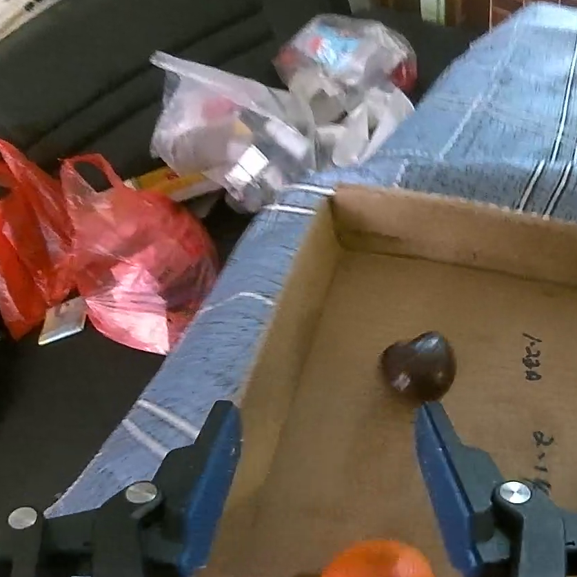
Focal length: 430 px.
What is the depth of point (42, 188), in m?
0.615
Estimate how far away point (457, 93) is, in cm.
29.5
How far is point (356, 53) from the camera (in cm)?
67.4
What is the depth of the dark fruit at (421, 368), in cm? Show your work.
Physical size ≈ 2.7 cm
Edges: (386, 381), (454, 358)
Size in pixels = √((454 - 386)² + (381 - 358)²) = 72 px
Depth = focal length · physical size / size in pixels = 430 · 2.7 / 72 = 16.1 cm
